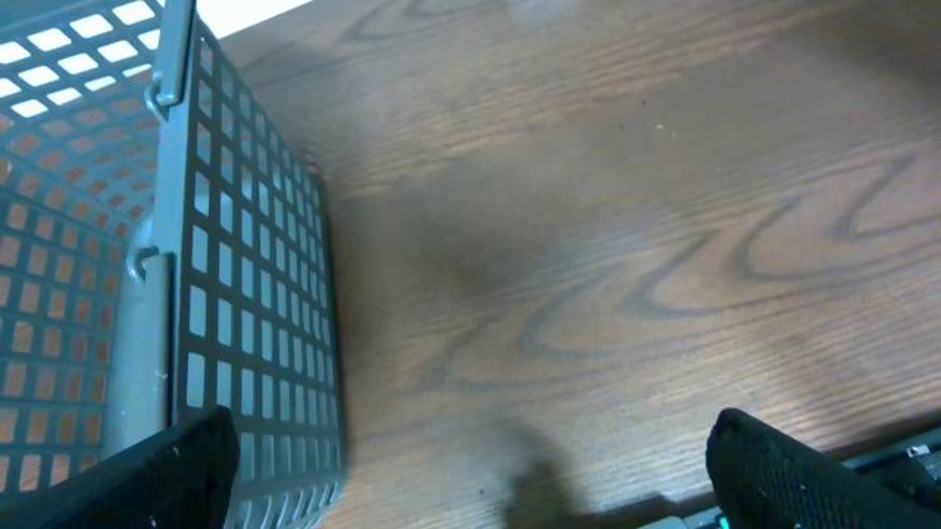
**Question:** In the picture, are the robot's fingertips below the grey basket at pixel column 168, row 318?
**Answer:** Yes.

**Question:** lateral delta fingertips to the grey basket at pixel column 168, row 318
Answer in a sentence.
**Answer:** To be in line with the grey basket at pixel column 168, row 318, the fingertips should slide 5 in to the left.

